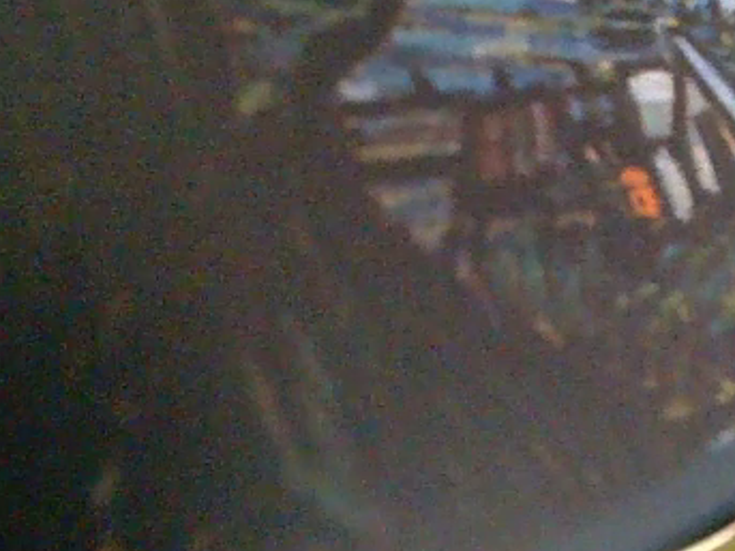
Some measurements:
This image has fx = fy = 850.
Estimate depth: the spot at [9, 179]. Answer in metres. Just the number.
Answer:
0.034
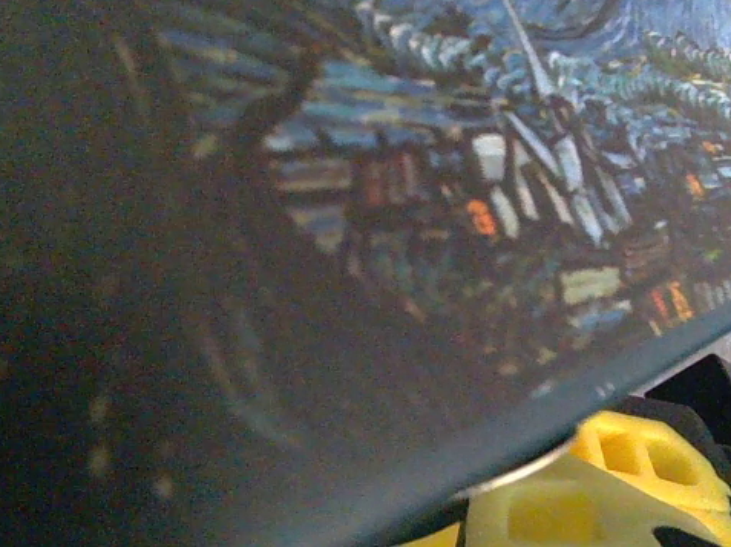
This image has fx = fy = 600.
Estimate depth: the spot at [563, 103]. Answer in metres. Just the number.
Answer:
0.068
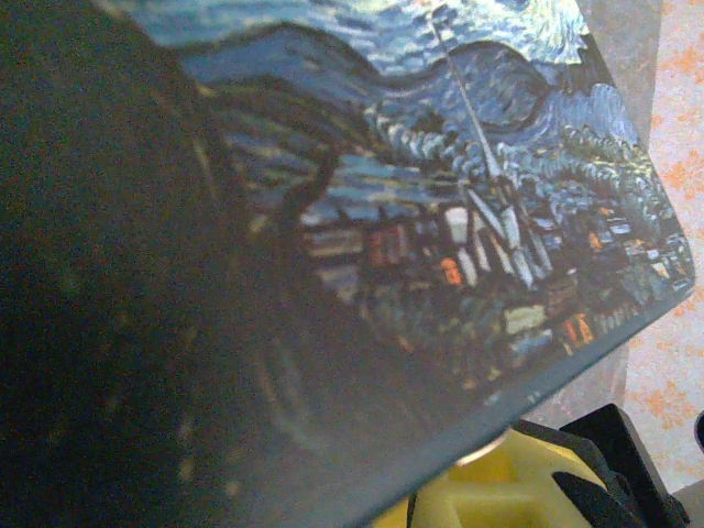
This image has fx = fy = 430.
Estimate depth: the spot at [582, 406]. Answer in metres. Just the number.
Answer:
0.412
